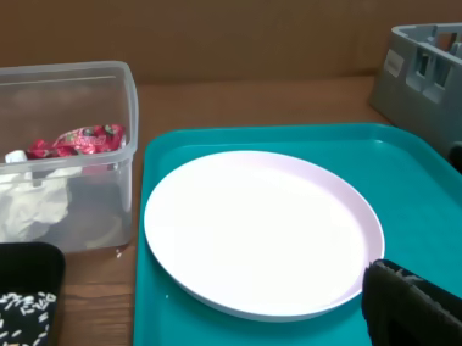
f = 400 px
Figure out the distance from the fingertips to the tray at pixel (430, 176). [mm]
approximately 398 mm
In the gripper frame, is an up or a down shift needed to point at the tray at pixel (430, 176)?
down
